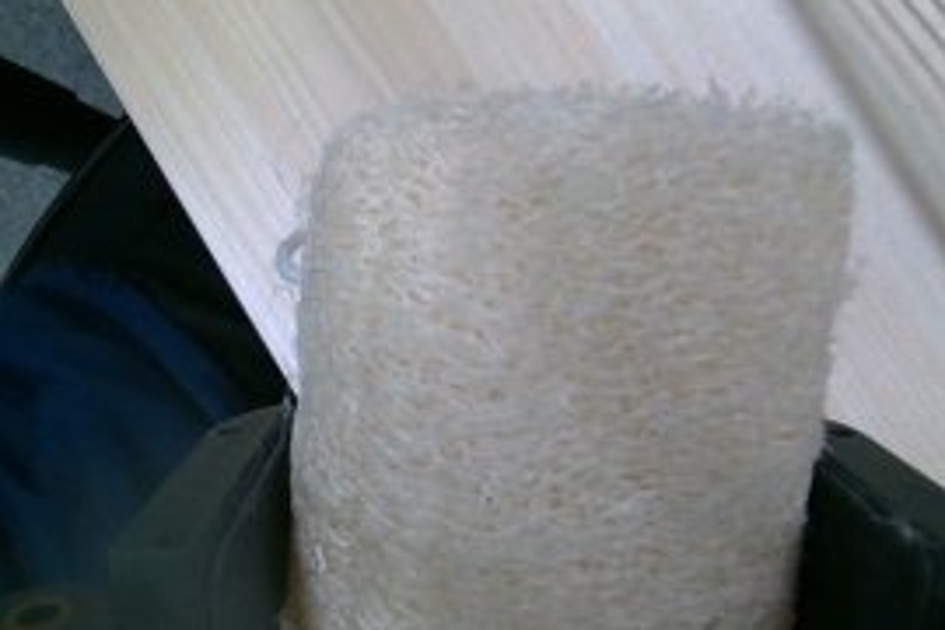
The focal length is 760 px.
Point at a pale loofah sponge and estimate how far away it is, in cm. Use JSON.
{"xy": [575, 250], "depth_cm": 6.4}
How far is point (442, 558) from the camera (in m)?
0.072
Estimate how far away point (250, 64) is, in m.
0.247
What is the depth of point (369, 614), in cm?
7.7
